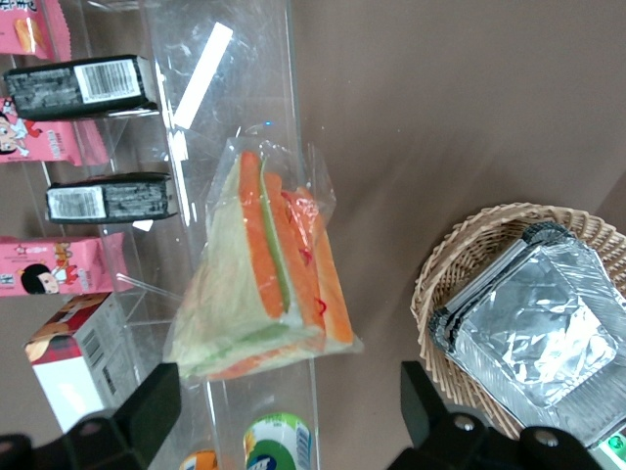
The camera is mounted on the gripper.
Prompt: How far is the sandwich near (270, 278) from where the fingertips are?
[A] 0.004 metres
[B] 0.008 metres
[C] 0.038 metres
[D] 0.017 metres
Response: [C] 0.038 metres

